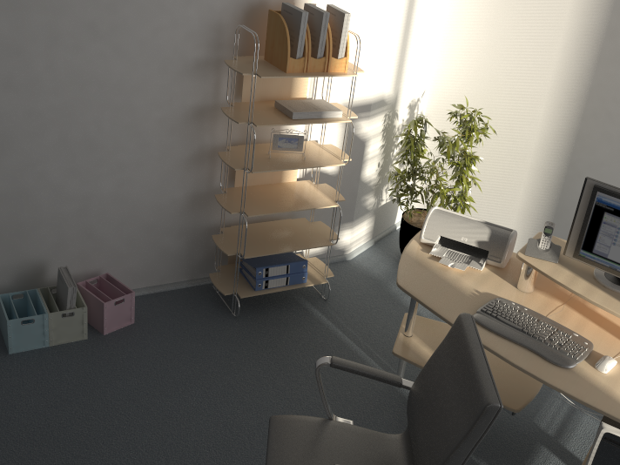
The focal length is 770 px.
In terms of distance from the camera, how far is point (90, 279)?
4.16 meters

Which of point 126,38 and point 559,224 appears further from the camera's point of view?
point 559,224

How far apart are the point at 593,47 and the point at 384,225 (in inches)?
71.7

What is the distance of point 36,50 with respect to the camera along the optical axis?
3575mm

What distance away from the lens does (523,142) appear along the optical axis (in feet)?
16.3

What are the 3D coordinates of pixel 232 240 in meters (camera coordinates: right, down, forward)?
(-0.43, 0.05, 4.31)

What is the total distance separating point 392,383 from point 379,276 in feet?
7.13

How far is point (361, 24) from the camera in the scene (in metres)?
4.33

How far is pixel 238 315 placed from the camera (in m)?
4.29

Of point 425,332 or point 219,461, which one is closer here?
point 219,461

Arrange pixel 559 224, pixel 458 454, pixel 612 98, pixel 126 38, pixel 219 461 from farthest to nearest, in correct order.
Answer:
pixel 559 224, pixel 612 98, pixel 126 38, pixel 219 461, pixel 458 454

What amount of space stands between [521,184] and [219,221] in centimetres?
203

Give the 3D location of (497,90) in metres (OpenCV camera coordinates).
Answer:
(1.22, -0.93, 4.96)

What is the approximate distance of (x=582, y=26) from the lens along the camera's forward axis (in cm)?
453

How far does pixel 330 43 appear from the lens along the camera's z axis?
3.87 meters

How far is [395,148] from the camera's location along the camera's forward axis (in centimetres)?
513

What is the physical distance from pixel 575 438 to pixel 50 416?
8.03 feet

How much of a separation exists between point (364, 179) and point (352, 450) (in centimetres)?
244

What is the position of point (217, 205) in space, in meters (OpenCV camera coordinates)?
(-0.52, -0.15, 4.42)

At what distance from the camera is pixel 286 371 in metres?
3.94

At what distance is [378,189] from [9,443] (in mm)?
2743

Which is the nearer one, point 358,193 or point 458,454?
point 458,454

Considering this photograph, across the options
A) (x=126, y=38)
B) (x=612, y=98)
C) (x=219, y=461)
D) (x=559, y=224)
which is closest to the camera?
(x=219, y=461)
